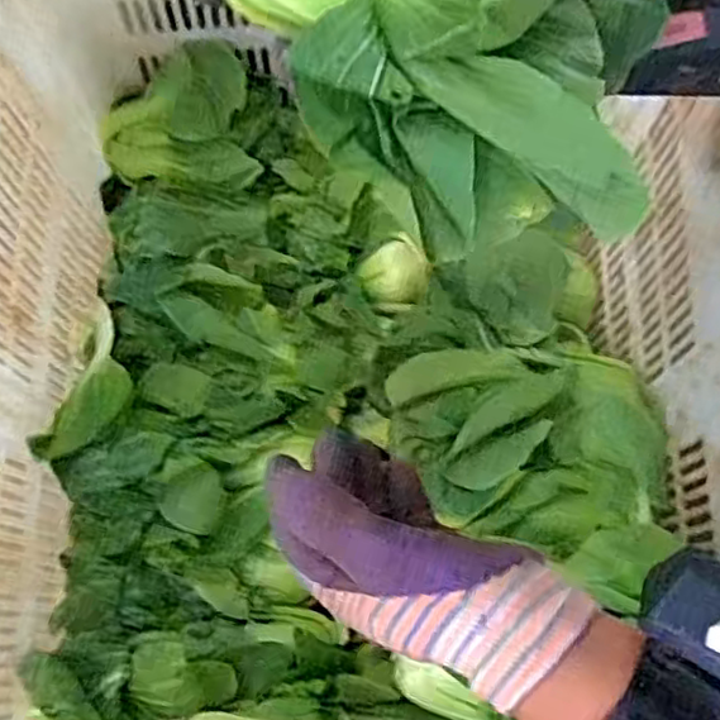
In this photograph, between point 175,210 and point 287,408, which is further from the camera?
point 175,210

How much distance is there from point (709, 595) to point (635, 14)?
0.710 feet

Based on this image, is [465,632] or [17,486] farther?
[17,486]

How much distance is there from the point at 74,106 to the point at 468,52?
1.406ft

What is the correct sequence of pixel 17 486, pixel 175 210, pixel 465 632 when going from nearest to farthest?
pixel 465 632 → pixel 17 486 → pixel 175 210

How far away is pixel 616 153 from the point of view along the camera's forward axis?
28.8cm

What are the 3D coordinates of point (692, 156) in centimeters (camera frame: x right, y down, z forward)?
(19.9, -11.7, 50.2)

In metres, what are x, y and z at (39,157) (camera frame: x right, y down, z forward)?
(-0.227, -0.138, 0.592)

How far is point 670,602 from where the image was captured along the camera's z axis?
0.923ft

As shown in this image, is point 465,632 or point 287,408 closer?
point 465,632

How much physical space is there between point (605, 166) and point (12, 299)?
40.5 cm

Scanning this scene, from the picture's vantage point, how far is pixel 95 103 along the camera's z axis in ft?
2.210

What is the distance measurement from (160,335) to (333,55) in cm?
34.2

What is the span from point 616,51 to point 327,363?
31.0 centimetres

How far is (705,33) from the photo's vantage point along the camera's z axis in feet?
1.170

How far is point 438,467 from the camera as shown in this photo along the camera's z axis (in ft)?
1.712

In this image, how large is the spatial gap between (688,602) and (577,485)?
24.5cm

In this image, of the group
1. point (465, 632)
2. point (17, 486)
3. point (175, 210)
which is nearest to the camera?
point (465, 632)

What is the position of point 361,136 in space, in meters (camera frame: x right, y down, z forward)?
(0.000, -0.082, 0.319)

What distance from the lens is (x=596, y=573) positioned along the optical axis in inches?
18.11

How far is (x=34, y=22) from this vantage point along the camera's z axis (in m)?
0.575

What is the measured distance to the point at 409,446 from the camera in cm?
53.1

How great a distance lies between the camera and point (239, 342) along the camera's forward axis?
1.868 feet
